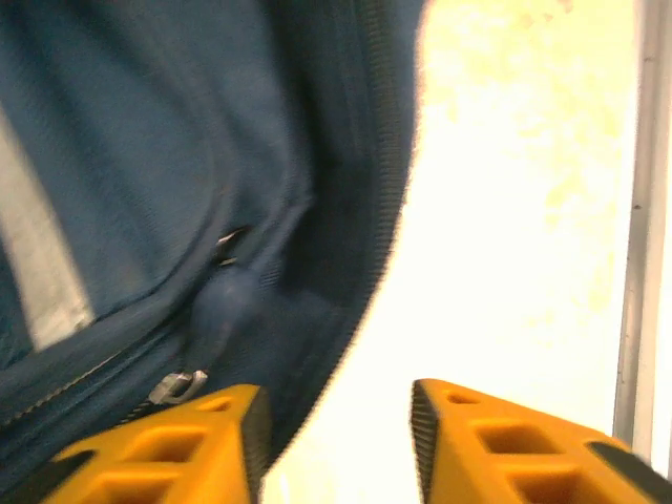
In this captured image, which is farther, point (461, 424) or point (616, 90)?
point (616, 90)

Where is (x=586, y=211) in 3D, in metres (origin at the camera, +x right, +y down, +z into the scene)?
(0.120, -0.018, 0.191)

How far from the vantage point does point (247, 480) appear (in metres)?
0.078

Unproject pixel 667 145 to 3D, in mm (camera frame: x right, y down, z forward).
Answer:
(173, -53, 208)

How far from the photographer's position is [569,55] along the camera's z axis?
19.7 cm

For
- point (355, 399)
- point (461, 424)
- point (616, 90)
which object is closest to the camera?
point (461, 424)

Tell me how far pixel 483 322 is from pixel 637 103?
14.3 centimetres

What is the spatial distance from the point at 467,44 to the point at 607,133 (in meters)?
0.084

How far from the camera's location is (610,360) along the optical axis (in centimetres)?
18.7

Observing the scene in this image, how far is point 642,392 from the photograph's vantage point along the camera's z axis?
0.190 metres

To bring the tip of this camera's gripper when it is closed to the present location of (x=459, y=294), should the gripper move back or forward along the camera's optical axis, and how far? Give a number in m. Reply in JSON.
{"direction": "forward", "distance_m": 0.076}

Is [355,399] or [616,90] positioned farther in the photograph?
[616,90]

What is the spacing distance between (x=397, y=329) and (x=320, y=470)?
0.059 metres

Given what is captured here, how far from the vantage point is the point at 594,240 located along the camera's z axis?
191mm

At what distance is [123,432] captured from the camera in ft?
0.227

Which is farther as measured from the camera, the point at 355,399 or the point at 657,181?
the point at 657,181

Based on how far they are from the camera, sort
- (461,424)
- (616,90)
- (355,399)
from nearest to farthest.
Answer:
(461,424) < (355,399) < (616,90)

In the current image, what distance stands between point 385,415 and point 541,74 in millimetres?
170

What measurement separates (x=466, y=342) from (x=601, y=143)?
12.1 cm

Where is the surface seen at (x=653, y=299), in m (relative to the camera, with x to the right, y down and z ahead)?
(0.156, 0.024, 0.196)

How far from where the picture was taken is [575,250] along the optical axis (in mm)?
187

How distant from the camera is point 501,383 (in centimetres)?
17.1

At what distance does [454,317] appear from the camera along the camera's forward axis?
16.8 centimetres

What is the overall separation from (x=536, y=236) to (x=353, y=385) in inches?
4.13

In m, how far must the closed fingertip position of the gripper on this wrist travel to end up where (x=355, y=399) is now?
0.066

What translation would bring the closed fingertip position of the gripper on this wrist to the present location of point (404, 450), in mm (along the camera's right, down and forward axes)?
(28, 44, 64)

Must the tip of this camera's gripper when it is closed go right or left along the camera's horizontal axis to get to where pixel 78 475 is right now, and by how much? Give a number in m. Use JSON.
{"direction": "left", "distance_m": 0.037}
